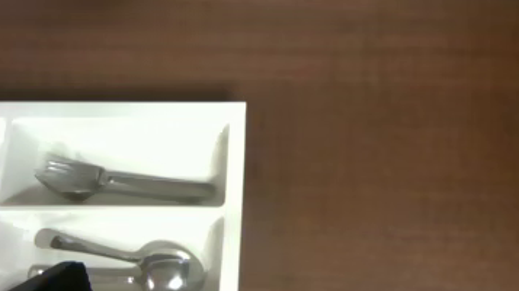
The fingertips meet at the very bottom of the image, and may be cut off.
<question>does the gripper need to shift right to line up with the spoon at pixel (167, 272)
A. Yes
B. No</question>
<answer>B</answer>
<question>How much further along its pointing direction must the tool tip go to reach the level of the spoon at pixel (167, 272)?
A. 14 cm
B. 67 cm
C. 31 cm
D. 7 cm</question>
<answer>C</answer>
